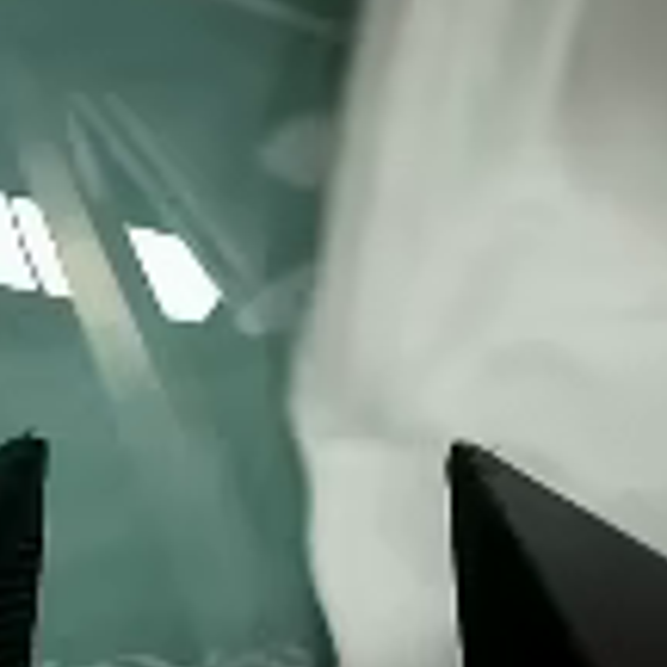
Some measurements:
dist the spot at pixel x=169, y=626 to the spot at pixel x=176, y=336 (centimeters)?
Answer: 7.0 centimetres
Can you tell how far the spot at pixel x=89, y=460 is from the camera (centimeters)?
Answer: 20.3 centimetres
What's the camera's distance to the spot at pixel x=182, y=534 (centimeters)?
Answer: 22.9 centimetres
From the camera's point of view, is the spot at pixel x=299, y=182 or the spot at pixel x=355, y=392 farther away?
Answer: the spot at pixel x=355, y=392
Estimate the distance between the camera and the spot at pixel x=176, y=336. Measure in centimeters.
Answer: 19.4 centimetres
